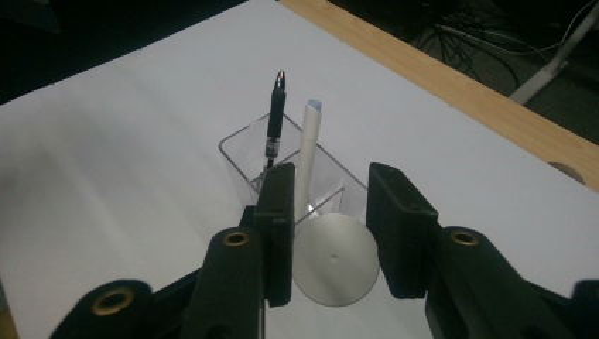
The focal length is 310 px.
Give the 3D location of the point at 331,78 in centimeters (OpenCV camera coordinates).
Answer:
(4.5, -13.0, 43.8)

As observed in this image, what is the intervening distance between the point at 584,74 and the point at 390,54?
1.61 metres

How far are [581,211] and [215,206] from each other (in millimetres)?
381

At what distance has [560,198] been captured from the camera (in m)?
0.33

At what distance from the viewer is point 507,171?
34.6 cm

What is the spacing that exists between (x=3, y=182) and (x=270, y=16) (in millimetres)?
442

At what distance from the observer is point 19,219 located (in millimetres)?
313

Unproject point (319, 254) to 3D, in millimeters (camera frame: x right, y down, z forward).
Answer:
(6, 24, 86)

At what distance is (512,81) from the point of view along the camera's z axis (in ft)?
4.91

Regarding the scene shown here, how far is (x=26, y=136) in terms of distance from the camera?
374 mm

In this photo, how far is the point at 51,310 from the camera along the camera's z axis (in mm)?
264

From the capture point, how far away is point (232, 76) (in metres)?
0.44

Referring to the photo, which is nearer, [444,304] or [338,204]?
[444,304]

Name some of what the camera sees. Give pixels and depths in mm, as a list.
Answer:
- white tube (335, 269): 85 mm

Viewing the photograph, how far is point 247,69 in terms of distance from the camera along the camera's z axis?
1.475 feet

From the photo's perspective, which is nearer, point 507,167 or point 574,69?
point 507,167

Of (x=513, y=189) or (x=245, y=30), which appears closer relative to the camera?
(x=513, y=189)

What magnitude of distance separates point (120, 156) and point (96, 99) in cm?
11.5
